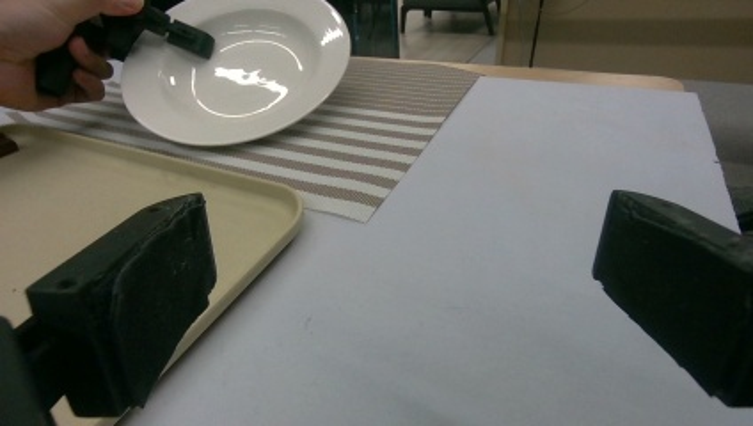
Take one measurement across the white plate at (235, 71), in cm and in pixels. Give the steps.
Physical size ≈ 20.9 cm
Opposite edges: (121, 73), (343, 73)
Size in pixels = 343 − 121 = 222 px
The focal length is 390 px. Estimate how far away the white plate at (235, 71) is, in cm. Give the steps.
Distance from the camera = focal length × physical size / size in pixels = 390 × 20.9 / 222 = 36.7 cm
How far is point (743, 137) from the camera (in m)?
1.594
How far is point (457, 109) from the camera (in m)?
0.351
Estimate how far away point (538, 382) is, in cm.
14.6
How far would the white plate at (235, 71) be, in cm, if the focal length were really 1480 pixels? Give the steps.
Distance from the camera = focal length × physical size / size in pixels = 1480 × 20.9 / 222 = 139.3 cm
